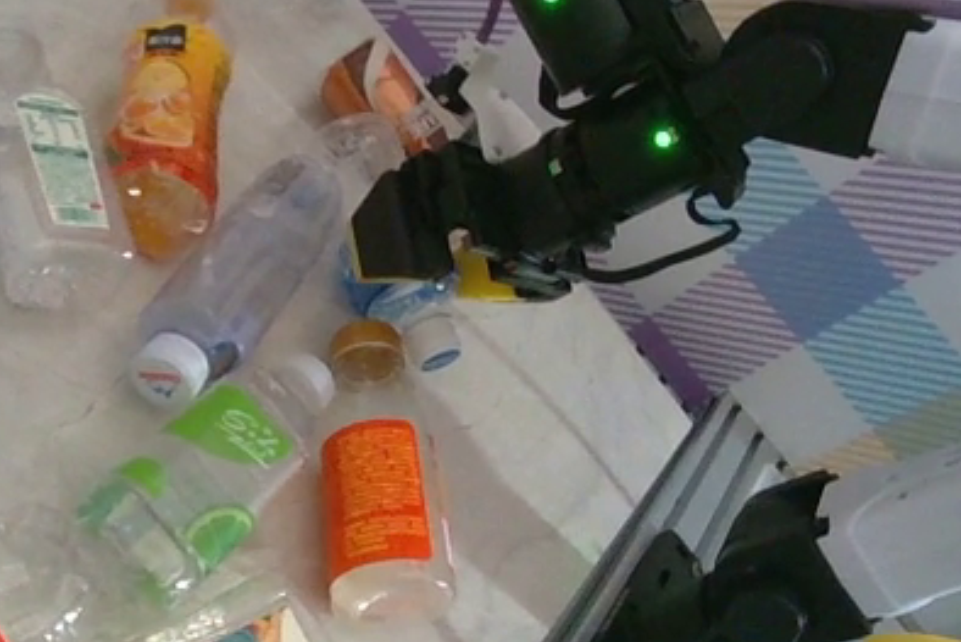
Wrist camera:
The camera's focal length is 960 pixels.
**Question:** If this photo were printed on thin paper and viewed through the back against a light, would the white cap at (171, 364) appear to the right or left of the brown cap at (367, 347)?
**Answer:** right

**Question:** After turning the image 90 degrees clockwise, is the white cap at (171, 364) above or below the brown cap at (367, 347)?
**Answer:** above

